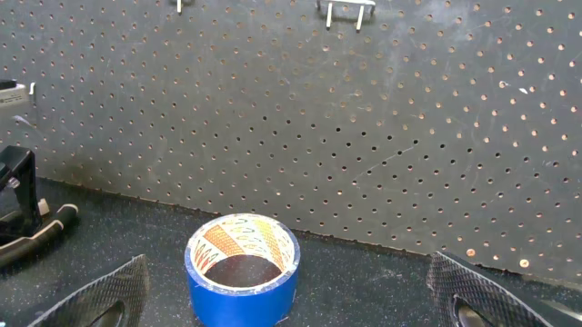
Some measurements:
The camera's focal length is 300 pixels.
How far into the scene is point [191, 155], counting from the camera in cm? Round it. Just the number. 34
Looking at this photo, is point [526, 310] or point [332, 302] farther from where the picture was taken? point [332, 302]
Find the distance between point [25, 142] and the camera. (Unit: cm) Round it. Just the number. 38
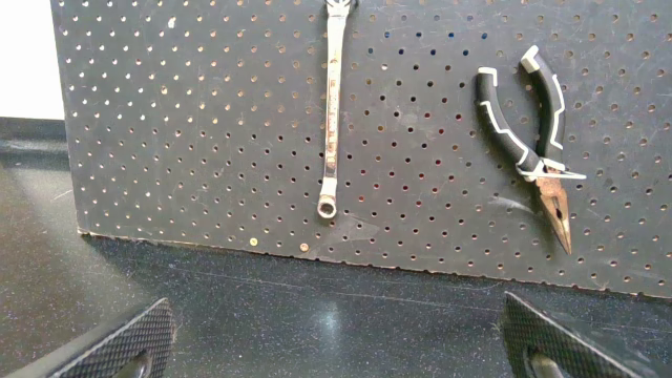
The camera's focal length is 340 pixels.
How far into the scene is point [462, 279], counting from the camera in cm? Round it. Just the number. 32
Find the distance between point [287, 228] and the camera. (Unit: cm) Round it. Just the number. 34
